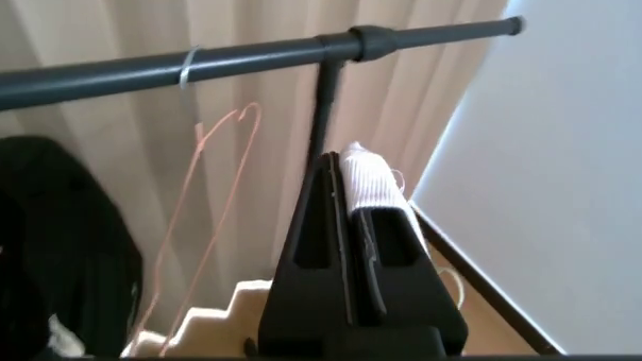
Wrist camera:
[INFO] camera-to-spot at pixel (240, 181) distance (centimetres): 97
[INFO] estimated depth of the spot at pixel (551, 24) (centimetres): 104
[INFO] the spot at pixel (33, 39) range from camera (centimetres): 51
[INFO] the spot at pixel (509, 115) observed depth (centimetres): 123
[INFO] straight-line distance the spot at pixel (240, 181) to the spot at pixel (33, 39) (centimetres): 55
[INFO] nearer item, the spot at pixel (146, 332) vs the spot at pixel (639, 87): spot at pixel (639, 87)
